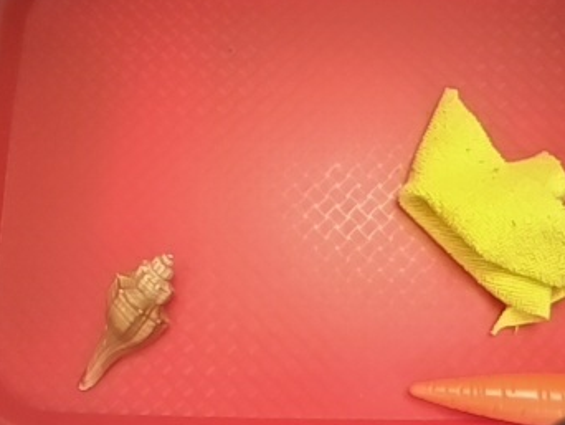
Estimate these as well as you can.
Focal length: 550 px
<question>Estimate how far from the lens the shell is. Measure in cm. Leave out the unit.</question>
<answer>28.6</answer>
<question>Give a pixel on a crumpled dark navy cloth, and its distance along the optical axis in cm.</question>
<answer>Not in view</answer>
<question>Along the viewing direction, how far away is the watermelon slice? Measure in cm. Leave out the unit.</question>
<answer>Can't see any watermelon slice</answer>
